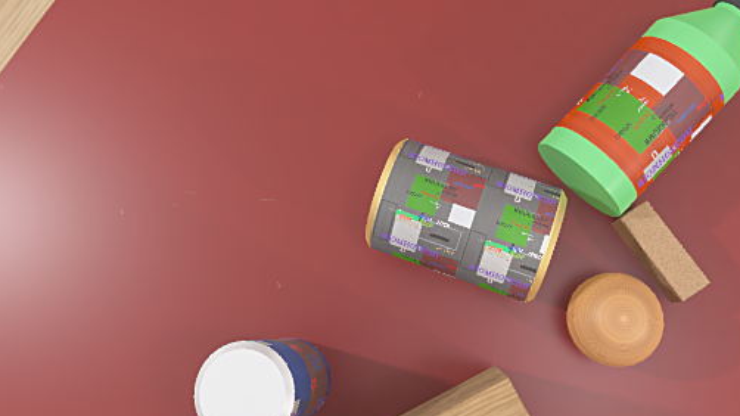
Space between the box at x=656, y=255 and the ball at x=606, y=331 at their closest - 12 mm
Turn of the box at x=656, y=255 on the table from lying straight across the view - 56°
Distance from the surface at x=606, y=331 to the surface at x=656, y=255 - 63 mm
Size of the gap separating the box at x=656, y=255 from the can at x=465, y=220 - 35 mm
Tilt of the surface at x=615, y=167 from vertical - 70°
